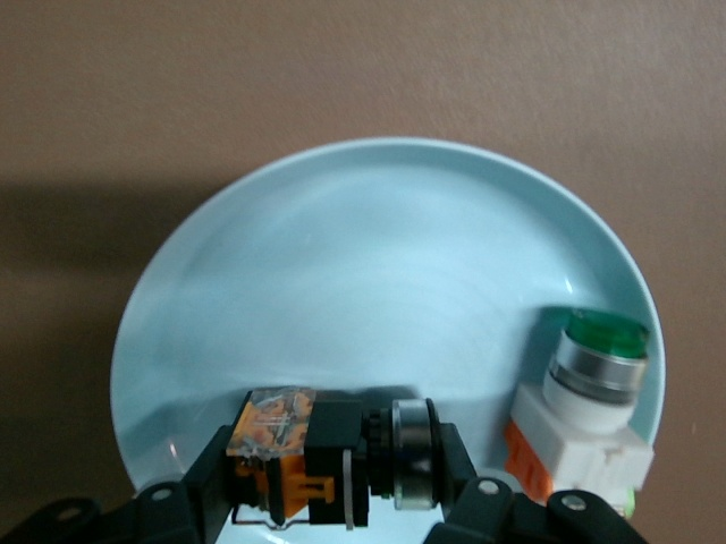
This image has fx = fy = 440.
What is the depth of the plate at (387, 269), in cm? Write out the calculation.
Physical size ~ 16.5 cm
Edge pixels: (122, 320), (648, 291)
Size in pixels = sqrt((648 - 122)**2 + (320 - 291)**2) = 527 px
Distance = focal length * physical size / size in pixels = 440 * 16.5 / 527 = 13.8 cm
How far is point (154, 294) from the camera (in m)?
0.140
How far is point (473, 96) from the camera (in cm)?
13.5
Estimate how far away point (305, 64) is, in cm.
13.1
